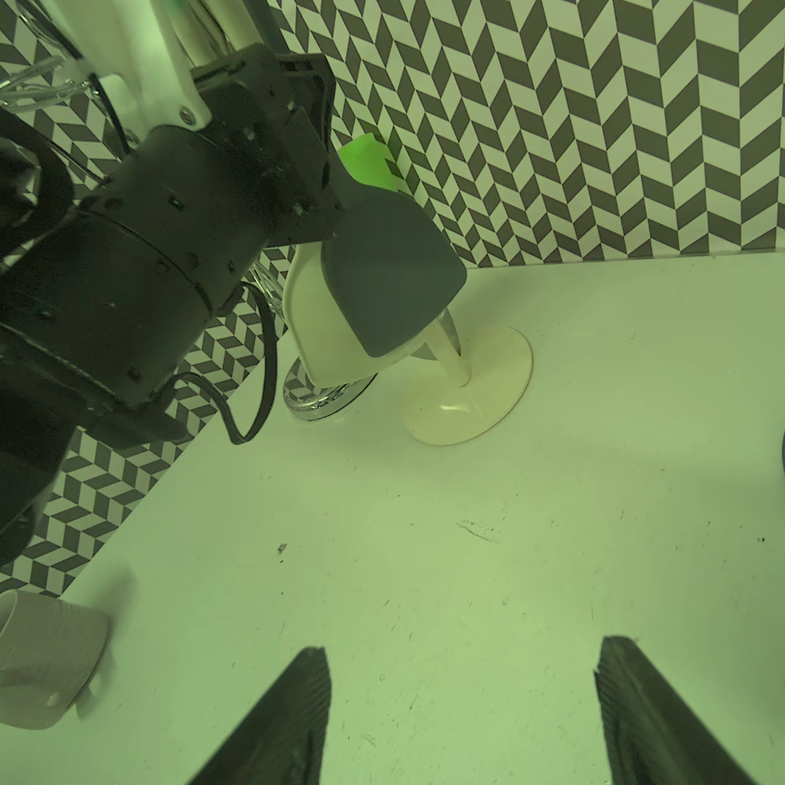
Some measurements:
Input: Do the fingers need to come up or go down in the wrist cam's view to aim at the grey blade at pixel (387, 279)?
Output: Pointing the TCP at the grey blade at pixel (387, 279) means moving it in the image up.
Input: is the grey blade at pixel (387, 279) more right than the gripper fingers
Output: Nope
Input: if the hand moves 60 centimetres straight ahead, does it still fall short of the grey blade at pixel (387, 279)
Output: Nope
